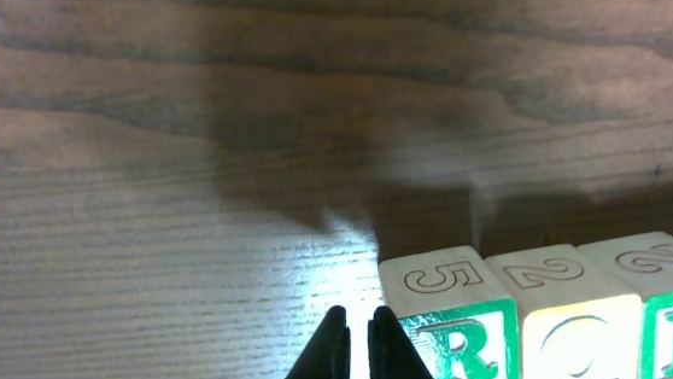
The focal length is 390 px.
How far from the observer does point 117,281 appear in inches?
4.72

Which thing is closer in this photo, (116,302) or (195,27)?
(195,27)

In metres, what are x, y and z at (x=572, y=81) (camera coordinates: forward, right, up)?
(0.106, 0.066, 0.030)

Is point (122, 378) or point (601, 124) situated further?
point (122, 378)

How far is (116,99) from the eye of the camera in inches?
4.15

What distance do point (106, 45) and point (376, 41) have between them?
0.07 metres

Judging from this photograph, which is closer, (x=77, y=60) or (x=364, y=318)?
(x=77, y=60)

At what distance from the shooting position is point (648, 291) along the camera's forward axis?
0.303 ft

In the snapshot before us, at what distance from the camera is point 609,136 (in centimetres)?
11.0

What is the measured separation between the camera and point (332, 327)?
8.2 centimetres

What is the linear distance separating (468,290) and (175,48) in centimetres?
9.7

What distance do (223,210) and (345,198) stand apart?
3.5cm

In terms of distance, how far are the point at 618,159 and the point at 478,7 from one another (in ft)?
0.20

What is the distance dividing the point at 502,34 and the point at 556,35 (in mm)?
15

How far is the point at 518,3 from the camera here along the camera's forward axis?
10.0 centimetres

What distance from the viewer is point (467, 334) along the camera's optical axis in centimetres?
9.2

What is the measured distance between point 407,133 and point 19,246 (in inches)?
4.55

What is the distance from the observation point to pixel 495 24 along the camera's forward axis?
3.99 inches

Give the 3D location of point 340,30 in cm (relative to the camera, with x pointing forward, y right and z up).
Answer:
(10.1, 0.1, 4.1)

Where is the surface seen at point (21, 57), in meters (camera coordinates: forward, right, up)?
(0.102, -0.080, 0.033)

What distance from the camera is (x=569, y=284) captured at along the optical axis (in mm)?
98
